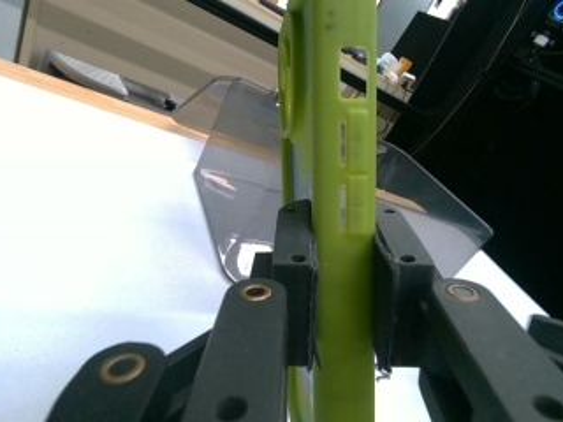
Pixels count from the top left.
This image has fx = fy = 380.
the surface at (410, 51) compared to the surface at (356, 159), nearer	The surface at (356, 159).
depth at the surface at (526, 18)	126.4 centimetres.
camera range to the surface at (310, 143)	9.1 centimetres.
